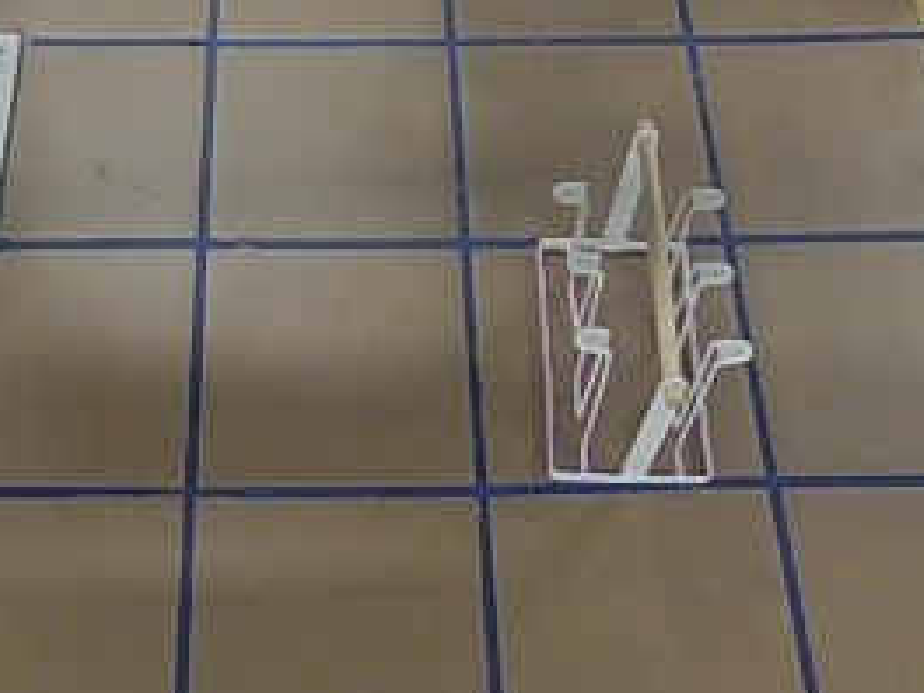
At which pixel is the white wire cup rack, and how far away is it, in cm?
(631, 362), 111.5 cm
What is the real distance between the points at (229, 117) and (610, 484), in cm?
50.4
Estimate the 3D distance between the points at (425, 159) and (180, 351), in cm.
30.4
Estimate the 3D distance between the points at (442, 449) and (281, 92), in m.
0.41
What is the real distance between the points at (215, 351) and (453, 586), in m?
0.29
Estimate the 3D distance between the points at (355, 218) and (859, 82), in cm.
51.7
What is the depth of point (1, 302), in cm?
115.1
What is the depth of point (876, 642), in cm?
99.9
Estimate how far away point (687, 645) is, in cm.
99.8
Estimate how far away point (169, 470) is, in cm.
107.1
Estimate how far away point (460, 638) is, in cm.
100.1
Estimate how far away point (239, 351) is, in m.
1.13
